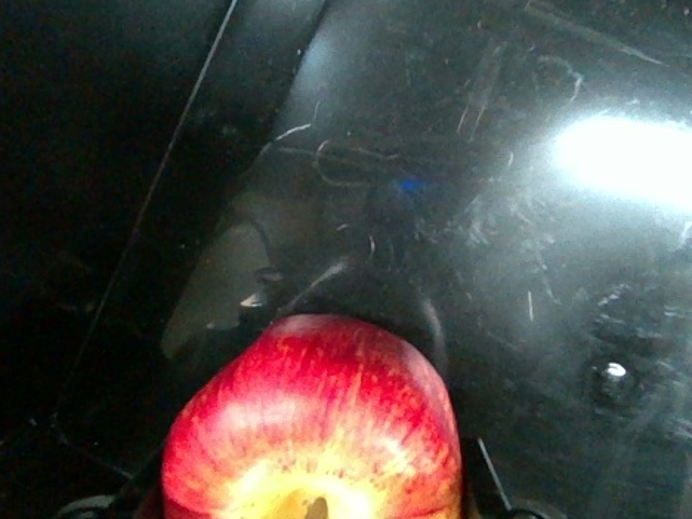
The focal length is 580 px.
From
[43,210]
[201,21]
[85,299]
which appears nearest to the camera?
[43,210]

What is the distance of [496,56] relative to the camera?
15.7 cm

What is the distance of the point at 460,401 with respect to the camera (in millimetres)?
175

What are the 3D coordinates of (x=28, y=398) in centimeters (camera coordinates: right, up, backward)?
(-9.9, -4.3, -17.9)

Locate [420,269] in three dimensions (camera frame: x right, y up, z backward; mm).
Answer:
(22, -3, -170)

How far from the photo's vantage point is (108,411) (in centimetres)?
19.4

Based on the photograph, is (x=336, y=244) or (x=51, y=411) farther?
(x=51, y=411)

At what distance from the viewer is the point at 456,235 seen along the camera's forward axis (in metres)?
0.17

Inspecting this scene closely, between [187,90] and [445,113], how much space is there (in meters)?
0.08

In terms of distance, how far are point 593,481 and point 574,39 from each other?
13.0 centimetres

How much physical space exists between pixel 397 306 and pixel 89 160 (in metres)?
0.09

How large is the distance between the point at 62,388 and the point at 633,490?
187 mm

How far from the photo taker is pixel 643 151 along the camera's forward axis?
6.13 inches

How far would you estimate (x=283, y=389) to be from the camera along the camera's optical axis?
0.12 meters

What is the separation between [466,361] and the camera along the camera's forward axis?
0.17 meters

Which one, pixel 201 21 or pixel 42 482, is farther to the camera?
pixel 42 482

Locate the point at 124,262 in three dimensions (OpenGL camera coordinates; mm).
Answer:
(-70, -1, -184)

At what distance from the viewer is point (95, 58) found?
0.411ft

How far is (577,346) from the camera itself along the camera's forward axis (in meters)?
0.17

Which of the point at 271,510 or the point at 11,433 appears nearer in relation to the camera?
the point at 271,510

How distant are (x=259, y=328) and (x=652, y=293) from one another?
11.7cm

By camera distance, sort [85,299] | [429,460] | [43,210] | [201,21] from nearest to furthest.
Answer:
[429,460] < [43,210] < [201,21] < [85,299]
